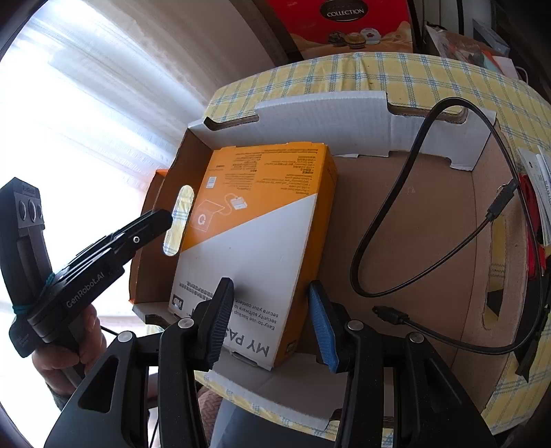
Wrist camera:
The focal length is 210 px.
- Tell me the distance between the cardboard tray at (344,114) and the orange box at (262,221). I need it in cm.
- 8.8 cm
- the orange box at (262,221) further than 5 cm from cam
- Yep
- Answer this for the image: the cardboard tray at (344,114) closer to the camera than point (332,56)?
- Yep
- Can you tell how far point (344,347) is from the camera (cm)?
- 6.8 cm
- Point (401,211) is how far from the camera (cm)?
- 12.9 cm
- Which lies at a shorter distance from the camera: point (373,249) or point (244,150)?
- Point (373,249)
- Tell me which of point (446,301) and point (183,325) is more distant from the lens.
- Point (446,301)
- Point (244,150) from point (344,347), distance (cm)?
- 14.5 cm
